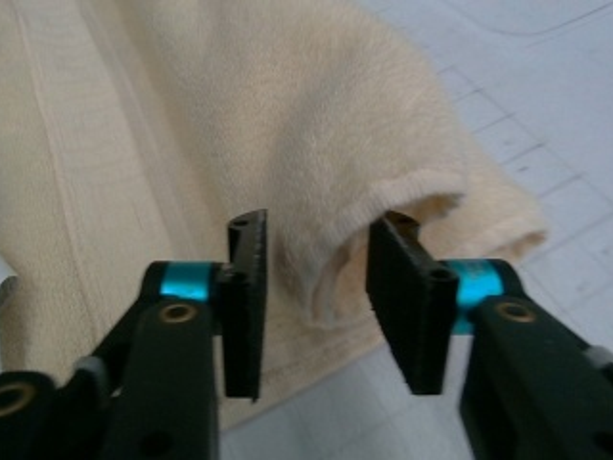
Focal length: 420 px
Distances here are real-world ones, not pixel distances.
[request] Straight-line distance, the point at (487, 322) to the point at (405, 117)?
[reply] 6.1 cm
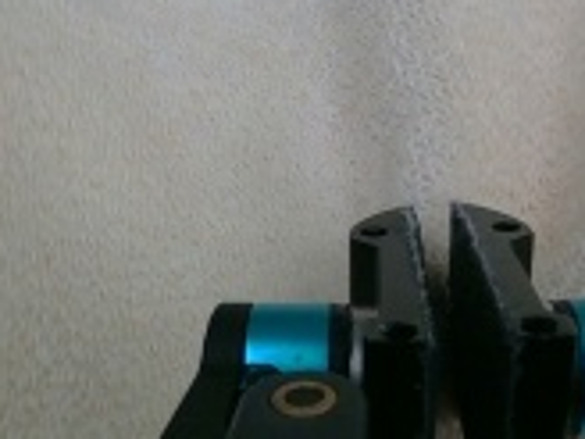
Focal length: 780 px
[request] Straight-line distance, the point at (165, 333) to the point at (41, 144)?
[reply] 4.9 cm
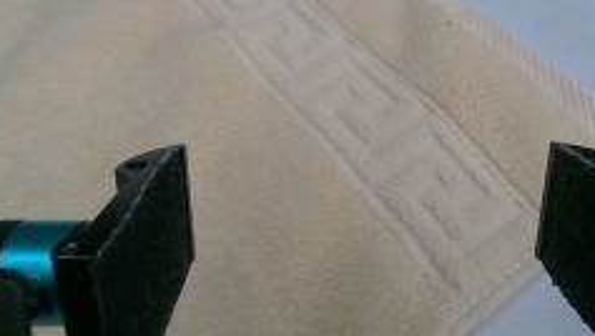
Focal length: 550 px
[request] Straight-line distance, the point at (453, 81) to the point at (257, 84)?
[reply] 7.6 cm
